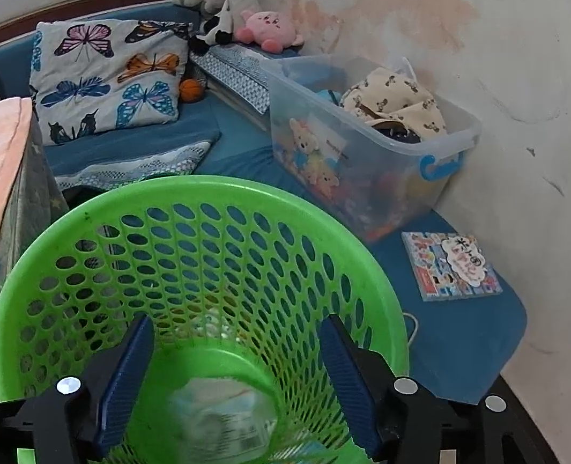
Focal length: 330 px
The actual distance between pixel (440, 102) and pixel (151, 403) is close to 31 in.
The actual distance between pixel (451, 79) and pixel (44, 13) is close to 61 in.
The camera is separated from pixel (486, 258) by 27 in.
